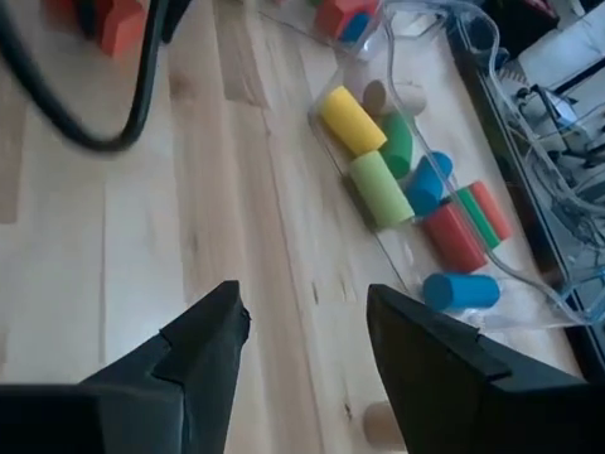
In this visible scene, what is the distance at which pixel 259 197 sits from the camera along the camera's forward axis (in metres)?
0.29

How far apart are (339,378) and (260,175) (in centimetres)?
15.2

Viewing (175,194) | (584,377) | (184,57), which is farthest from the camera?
(584,377)

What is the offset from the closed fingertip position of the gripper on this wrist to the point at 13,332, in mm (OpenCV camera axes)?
(-137, 31, 71)

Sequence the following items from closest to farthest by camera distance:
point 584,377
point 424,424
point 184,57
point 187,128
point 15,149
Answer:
point 424,424 < point 15,149 < point 187,128 < point 184,57 < point 584,377

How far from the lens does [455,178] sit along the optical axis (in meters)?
0.45

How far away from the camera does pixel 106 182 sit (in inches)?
9.24

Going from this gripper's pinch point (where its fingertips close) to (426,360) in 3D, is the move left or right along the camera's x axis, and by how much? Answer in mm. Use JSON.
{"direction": "right", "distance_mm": 21}

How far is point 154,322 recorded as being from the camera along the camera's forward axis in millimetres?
219

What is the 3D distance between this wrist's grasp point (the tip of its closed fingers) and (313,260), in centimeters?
18.9

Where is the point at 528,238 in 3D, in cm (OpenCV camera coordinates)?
(25.5, 1.4, 48.3)

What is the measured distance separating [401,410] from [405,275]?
26.5 centimetres

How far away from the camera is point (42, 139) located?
0.732ft

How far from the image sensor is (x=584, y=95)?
344.5 cm

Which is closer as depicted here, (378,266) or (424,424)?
(424,424)

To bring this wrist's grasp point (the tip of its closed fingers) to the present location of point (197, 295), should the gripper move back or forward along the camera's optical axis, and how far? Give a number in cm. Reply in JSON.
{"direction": "forward", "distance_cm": 12.9}

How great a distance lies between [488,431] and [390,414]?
0.22m

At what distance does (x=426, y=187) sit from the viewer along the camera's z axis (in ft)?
1.18

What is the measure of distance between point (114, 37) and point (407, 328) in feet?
0.90

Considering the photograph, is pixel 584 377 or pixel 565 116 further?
pixel 565 116

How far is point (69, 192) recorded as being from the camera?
22.1 cm

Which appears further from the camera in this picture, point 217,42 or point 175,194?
point 217,42

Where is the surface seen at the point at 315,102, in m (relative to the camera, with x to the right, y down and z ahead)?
(0.011, -0.113, 0.375)

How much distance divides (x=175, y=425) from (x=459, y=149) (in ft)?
1.60

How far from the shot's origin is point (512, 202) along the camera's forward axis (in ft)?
1.64

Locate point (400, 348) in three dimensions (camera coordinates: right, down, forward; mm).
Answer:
(20, 26, 88)

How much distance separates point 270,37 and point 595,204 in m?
3.14
